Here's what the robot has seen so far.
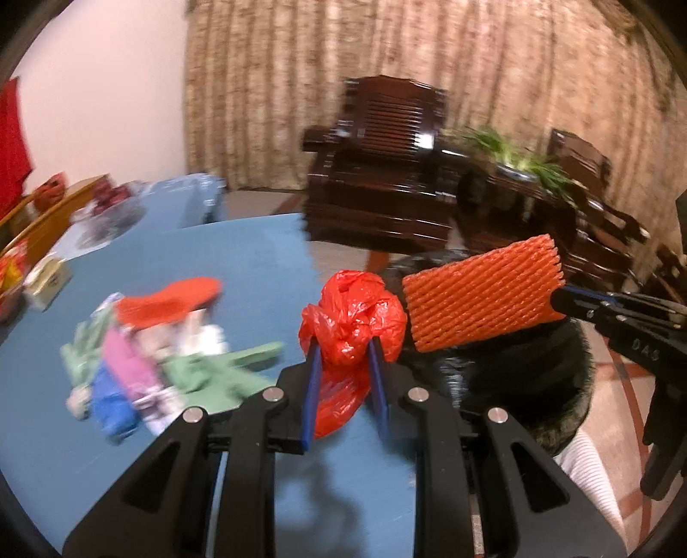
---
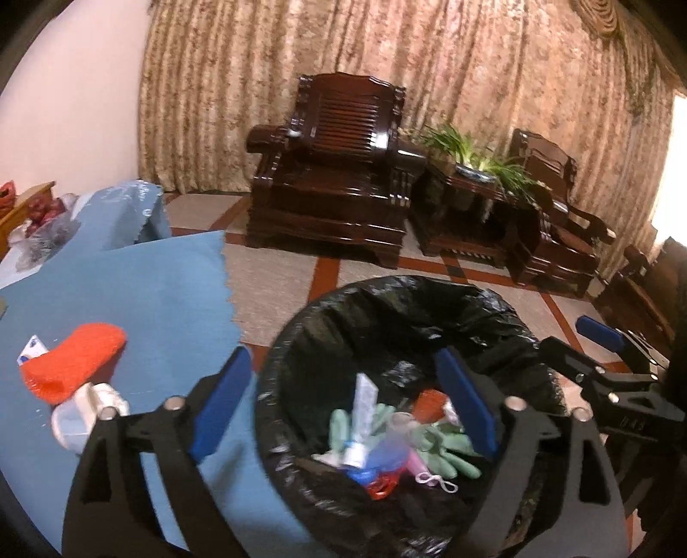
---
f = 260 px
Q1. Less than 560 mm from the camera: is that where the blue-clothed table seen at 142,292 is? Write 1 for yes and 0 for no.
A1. 1

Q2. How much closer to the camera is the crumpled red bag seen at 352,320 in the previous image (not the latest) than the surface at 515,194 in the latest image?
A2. 1196 mm

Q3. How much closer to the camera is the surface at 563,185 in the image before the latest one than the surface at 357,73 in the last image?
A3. 187 mm

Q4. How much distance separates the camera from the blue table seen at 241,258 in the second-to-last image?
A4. 426 mm

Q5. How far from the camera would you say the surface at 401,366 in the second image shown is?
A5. 395 mm

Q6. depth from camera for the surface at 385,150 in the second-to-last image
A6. 1622 mm

